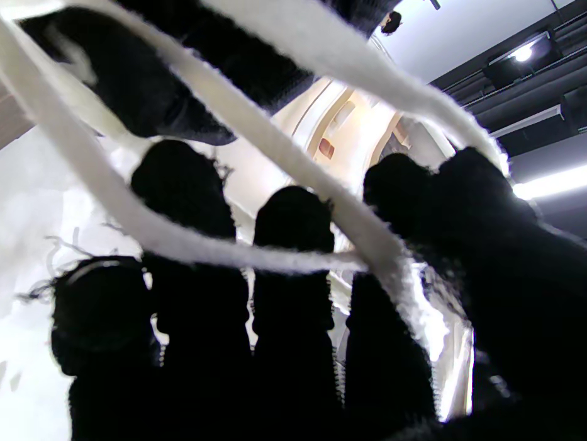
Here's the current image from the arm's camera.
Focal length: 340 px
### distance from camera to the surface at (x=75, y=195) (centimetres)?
40.8 centimetres.

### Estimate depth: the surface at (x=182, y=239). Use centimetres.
7.2 centimetres.

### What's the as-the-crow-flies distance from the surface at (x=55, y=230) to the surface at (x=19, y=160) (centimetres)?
9.1 centimetres.

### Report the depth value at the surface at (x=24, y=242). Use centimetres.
35.9 centimetres.

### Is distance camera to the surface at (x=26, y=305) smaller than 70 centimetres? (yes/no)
Yes.

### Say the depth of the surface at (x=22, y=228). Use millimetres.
361 millimetres.

